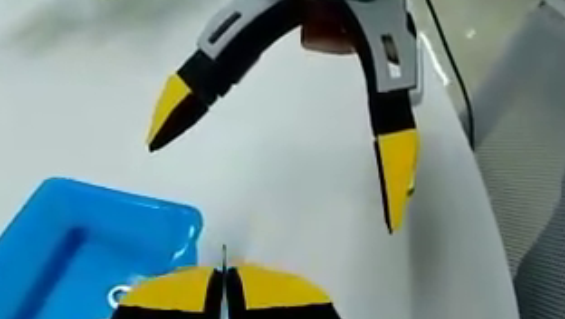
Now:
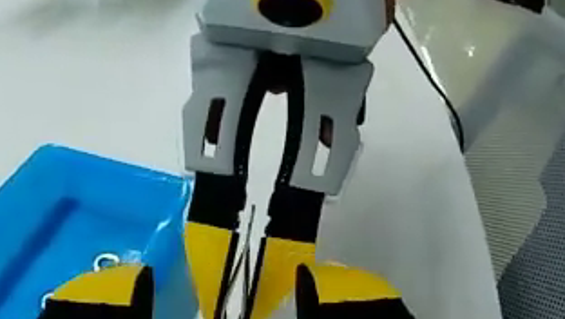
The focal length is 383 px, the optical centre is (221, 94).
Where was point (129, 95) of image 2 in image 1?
[132, 113]
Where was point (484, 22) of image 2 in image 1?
[483, 6]
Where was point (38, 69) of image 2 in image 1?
[39, 90]
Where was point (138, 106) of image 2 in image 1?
[142, 124]
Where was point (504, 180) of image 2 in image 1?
[517, 178]
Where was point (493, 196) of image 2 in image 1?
[507, 195]
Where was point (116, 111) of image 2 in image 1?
[120, 131]
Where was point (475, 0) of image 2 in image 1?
out of view
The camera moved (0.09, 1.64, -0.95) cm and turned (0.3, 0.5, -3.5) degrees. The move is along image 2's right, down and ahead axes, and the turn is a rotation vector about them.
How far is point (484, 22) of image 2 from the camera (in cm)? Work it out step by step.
Same point in image 1: (483, 6)
Lens distortion: too large to triangulate
Depth: about 321.2 cm
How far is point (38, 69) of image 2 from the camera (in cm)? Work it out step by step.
Same point in image 1: (39, 90)
Lens distortion: too large to triangulate
Depth: about 48.7 cm
